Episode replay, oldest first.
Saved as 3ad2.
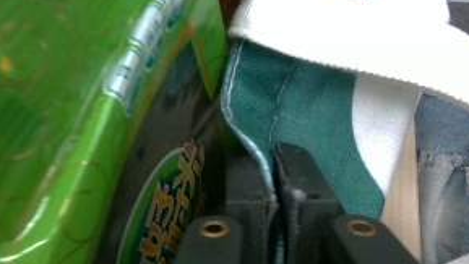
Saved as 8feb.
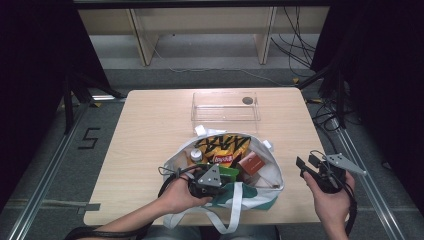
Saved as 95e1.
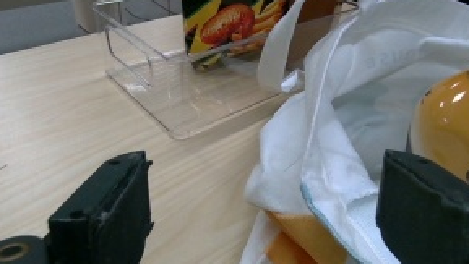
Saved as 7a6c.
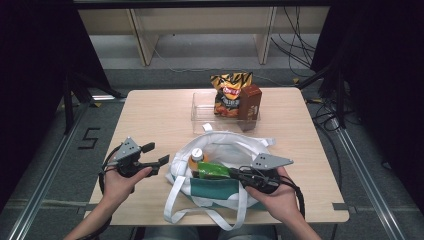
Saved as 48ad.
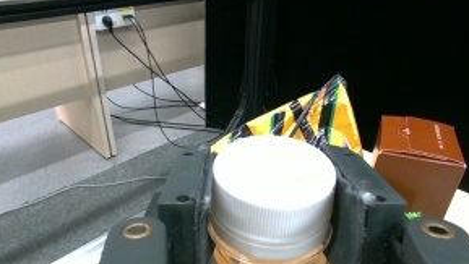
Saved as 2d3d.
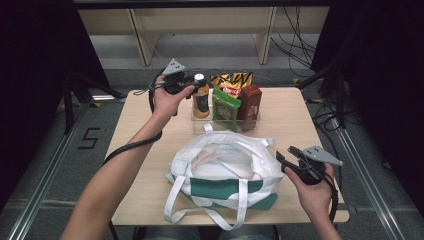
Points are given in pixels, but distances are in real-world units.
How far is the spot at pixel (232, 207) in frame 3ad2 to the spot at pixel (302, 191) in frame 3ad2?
Approx. 0.016 meters.
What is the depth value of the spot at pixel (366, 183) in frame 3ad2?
Approx. 0.138 meters.
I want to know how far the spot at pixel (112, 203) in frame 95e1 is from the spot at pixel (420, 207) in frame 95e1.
Approx. 0.068 meters.
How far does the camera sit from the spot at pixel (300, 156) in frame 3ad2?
Approx. 0.101 meters.
